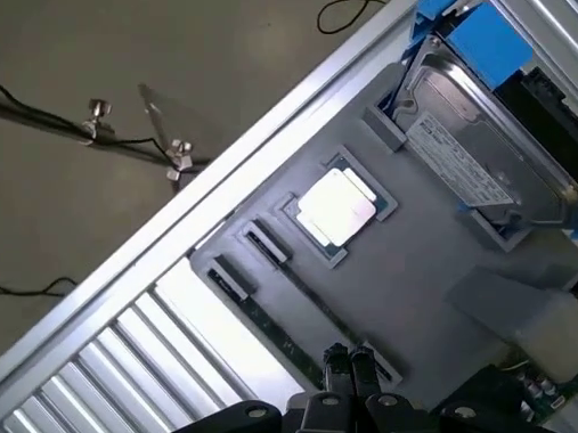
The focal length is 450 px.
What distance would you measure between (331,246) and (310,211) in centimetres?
2.8

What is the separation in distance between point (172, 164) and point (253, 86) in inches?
19.34

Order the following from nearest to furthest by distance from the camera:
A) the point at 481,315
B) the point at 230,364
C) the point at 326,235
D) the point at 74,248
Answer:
the point at 481,315 < the point at 326,235 < the point at 230,364 < the point at 74,248

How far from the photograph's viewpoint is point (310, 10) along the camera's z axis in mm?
1201

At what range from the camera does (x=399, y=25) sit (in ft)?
1.049

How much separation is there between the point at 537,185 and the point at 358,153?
0.489ft

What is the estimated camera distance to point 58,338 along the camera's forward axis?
33.8 centimetres

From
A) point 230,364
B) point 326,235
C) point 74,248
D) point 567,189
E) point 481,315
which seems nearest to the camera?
point 567,189

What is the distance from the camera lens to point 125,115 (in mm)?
1232

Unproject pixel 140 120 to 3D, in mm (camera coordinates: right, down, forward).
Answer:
(-393, -255, 1227)

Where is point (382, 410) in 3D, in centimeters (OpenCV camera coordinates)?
(2.2, 4.6, 10.4)

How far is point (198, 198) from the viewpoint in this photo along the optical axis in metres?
0.328

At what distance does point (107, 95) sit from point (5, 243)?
488mm

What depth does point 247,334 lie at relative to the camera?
32.1cm

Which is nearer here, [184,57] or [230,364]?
[230,364]

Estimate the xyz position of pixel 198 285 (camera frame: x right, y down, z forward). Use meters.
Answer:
(-0.065, 0.050, 0.326)

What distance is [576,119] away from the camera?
15.8 centimetres

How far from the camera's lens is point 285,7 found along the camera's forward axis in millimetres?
1208

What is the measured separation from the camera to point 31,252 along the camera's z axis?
1233 millimetres

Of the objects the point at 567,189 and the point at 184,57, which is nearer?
the point at 567,189

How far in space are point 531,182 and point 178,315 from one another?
25.1 cm

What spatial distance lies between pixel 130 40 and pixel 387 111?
1148 mm
